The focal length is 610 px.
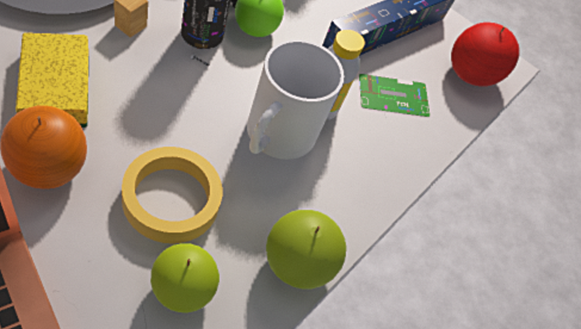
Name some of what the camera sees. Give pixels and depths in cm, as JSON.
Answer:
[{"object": "box", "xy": [396, 16], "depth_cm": 79.5}, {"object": "sponge", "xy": [54, 73], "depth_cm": 64.2}, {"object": "block", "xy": [130, 12], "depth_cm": 70.1}]

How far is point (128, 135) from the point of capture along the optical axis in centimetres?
65.6

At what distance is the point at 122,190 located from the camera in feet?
1.94

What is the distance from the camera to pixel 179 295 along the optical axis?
0.52 metres

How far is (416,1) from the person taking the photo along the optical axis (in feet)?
2.69

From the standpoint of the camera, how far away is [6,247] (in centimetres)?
54.1

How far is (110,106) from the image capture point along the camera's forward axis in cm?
67.1

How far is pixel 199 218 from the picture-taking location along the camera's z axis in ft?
1.95

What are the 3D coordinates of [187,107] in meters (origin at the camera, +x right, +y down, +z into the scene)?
(-0.118, -0.064, 0.695)

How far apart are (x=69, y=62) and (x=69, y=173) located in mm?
151

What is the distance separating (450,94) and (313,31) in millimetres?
190

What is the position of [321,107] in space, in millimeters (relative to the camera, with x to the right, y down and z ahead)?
(29, -56, 623)

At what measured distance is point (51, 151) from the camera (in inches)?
21.49
